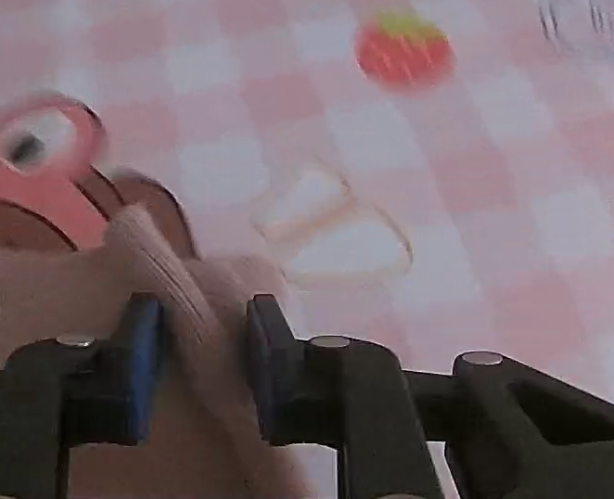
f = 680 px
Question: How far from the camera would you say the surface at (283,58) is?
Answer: approximately 25.1 centimetres

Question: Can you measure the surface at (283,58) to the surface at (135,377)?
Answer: approximately 18.1 centimetres

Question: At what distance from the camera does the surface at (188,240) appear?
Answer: approximately 20.8 centimetres

